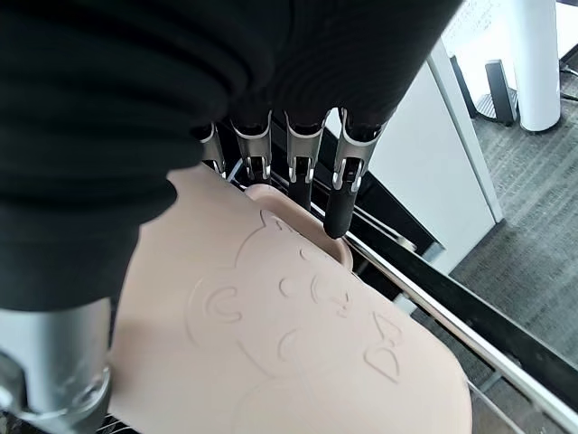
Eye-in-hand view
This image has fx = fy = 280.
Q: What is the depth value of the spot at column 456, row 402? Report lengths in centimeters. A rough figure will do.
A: approx. 10 centimeters
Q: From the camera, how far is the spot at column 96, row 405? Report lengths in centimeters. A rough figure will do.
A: approx. 7 centimeters
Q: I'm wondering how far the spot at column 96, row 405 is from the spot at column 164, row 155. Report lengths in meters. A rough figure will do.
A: approx. 0.06 meters
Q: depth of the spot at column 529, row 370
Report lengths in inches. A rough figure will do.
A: approx. 5 inches
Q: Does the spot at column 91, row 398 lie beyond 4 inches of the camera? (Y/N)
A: N
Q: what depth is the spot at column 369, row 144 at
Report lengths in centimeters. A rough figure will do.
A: approx. 12 centimeters
